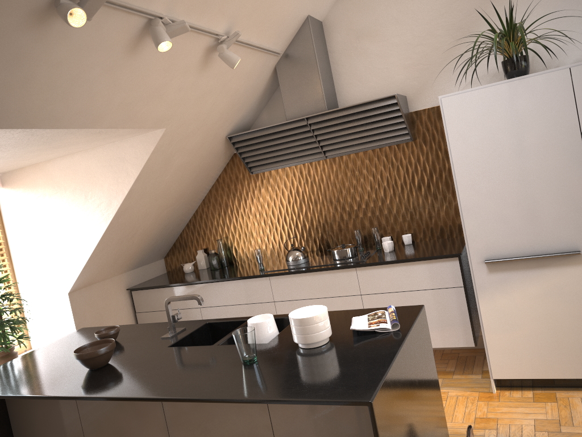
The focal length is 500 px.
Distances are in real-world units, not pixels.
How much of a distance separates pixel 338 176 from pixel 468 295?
150cm

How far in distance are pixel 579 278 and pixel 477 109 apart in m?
1.20

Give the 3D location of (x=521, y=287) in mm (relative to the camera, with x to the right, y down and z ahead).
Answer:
(1463, 571, 3197)

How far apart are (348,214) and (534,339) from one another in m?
1.78

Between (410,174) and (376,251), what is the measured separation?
0.70 meters

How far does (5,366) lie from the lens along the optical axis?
9.74ft

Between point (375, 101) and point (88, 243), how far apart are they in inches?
100

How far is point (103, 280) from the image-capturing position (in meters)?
4.59

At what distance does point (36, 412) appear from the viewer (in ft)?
9.52

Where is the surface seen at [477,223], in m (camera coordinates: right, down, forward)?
(1.21, 0.17, 3.26)

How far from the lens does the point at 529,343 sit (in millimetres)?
3220

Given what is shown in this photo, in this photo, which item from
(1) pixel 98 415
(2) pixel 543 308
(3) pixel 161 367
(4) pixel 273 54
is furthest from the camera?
(4) pixel 273 54

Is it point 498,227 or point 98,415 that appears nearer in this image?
point 98,415

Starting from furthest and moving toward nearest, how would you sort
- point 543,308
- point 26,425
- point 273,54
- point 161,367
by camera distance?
1. point 273,54
2. point 543,308
3. point 26,425
4. point 161,367

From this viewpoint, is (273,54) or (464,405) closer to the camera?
(464,405)

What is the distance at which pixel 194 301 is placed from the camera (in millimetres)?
4512

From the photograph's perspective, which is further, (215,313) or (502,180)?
(215,313)

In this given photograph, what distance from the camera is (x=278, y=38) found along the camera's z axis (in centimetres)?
394

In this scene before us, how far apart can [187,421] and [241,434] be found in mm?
301

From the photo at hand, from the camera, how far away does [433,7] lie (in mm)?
3940

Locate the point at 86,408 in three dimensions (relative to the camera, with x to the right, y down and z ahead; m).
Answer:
(-1.11, 1.14, 2.72)

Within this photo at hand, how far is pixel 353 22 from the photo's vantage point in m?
4.22

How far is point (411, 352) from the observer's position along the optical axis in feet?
7.16
